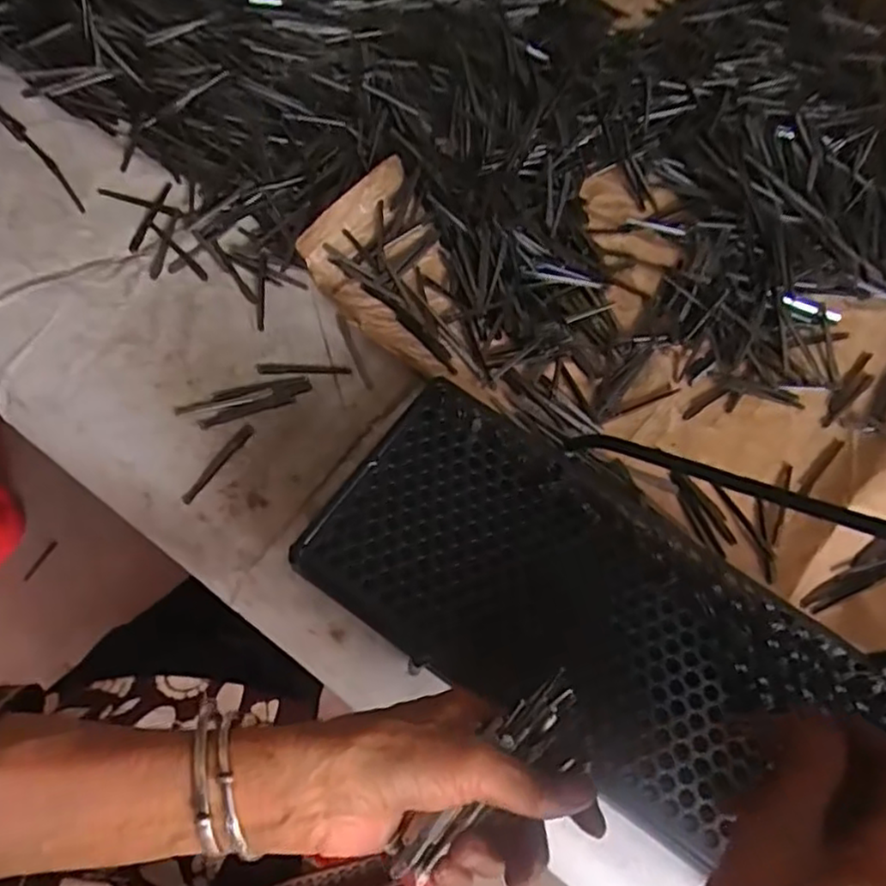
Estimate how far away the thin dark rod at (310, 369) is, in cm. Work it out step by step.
Edge pixels: (256, 368), (350, 368)
True size ≈ 6.9 cm
Size in the image = 350 - 256 = 94 px
Focal length ≈ 680 px
Depth = focal length × true size / size in the image = 680 × 6.9 / 94 = 49.9 cm
